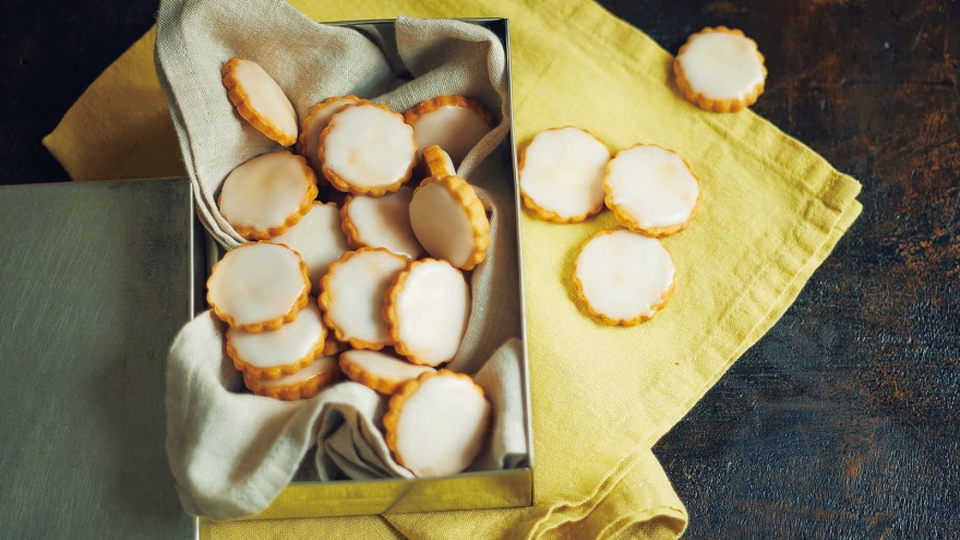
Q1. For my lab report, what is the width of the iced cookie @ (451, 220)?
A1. 4.9 centimeters

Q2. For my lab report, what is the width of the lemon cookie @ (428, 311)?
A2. 5.2 centimeters

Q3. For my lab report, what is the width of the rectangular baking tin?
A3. 16.1 centimeters

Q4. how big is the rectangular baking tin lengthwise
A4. 24.0 centimeters

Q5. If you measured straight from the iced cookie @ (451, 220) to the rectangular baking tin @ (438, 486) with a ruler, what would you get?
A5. 12.9 centimeters

